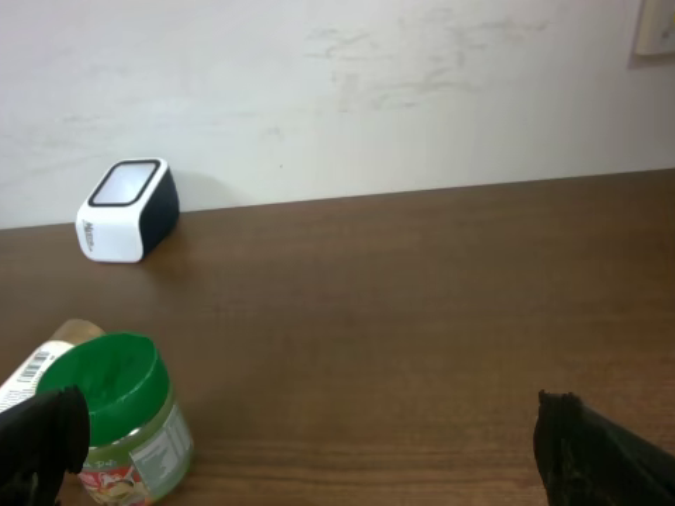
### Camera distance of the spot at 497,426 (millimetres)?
It's 293 mm away.

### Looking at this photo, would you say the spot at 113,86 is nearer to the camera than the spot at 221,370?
no

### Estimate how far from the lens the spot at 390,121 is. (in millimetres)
Its depth is about 579 mm.

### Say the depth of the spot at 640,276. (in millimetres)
421 mm, roughly.

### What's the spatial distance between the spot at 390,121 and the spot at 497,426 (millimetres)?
Best guess: 397 mm.

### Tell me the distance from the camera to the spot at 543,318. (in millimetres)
Somewhere near 381 mm.

